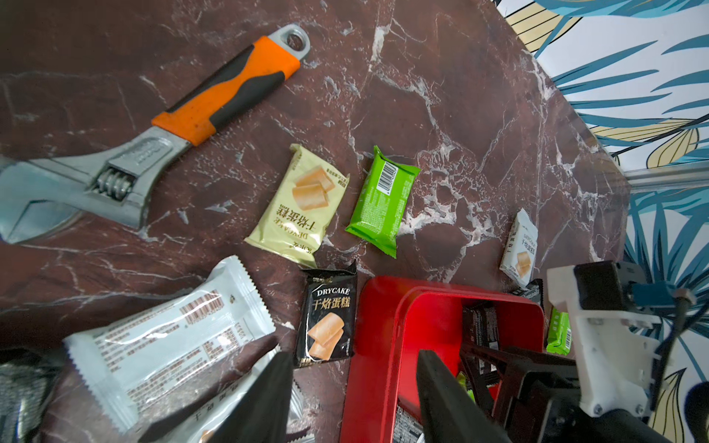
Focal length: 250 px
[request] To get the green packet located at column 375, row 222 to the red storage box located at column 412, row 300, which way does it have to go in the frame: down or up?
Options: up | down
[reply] down
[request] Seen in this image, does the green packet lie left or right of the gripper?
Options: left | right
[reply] right
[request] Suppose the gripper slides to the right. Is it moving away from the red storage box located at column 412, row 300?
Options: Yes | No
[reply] No
